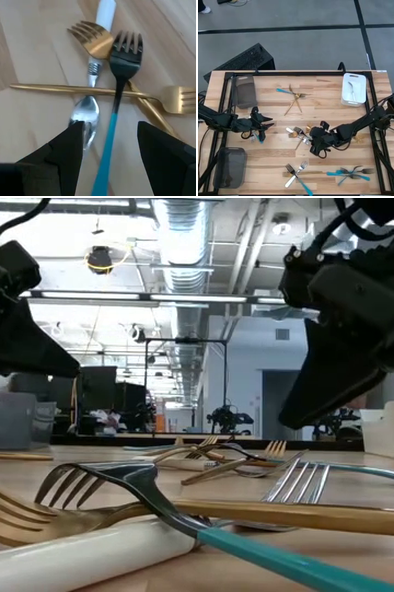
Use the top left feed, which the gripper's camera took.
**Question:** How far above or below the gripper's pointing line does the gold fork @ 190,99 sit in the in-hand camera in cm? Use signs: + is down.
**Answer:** -0.1

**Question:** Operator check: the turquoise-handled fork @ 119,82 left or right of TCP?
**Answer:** right

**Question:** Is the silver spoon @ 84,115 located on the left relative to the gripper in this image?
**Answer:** Yes.

